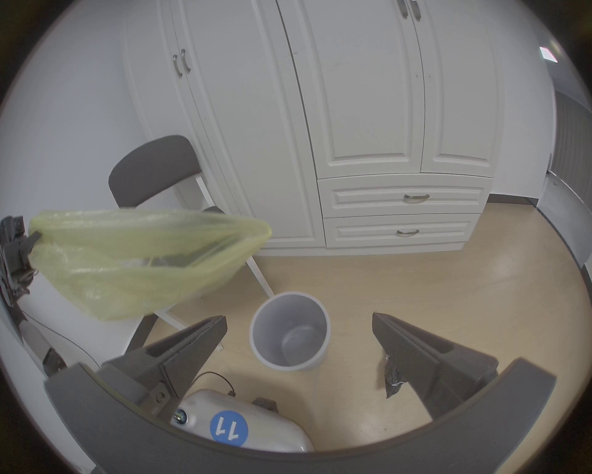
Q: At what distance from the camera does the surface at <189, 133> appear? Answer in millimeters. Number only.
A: 523
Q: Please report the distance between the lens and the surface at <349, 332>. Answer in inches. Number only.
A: 21.7
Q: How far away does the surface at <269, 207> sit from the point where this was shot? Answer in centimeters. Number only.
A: 72.3
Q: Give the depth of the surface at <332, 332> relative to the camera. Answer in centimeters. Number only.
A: 57.0
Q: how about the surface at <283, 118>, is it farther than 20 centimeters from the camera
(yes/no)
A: Yes
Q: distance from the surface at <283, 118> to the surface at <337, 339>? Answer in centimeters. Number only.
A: 82.1
